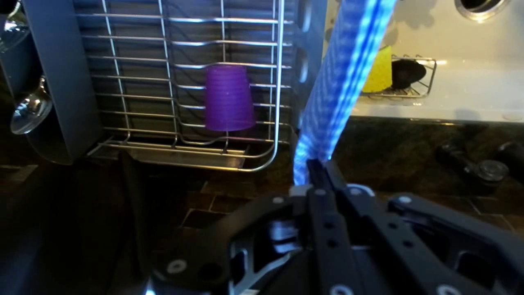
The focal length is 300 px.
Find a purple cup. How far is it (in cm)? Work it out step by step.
Pixel: (230, 113)
Opposite edges: (230, 65), (230, 130)
Apparent size = 130 - 65 = 65 px
Real size ≈ 8.9 cm
Distance = focal length · real size / apparent size = 300 · 8.9 / 65 = 41.1 cm
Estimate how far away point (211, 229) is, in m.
0.102
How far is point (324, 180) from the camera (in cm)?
14.3
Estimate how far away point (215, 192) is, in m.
0.565
